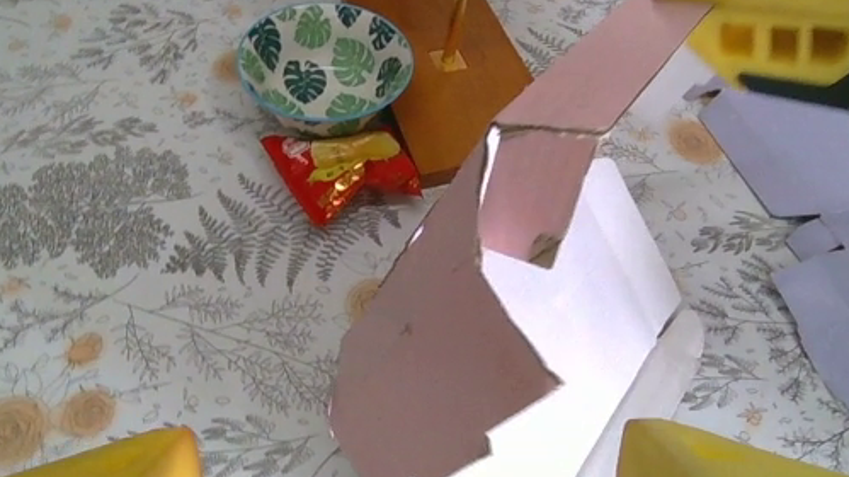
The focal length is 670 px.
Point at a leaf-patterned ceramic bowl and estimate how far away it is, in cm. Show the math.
Pixel: (325, 67)
Endpoints: (274, 113), (374, 13)
Size in the image = √((374 - 274)² + (113 - 13)²) = 141 px
Physical size ≈ 10.6 cm
Depth = focal length × physical size / size in the image = 670 × 10.6 / 141 = 50.4 cm
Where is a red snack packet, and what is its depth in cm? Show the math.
Pixel: (325, 171)
Endpoints: (286, 183), (402, 148)
Size in the image = √((402 - 286)² + (183 - 148)²) = 121 px
Physical size ≈ 8.1 cm
Depth = focal length × physical size / size in the image = 670 × 8.1 / 121 = 44.9 cm
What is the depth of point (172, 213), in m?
0.447
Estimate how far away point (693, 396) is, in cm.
39.9
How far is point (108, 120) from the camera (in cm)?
49.0
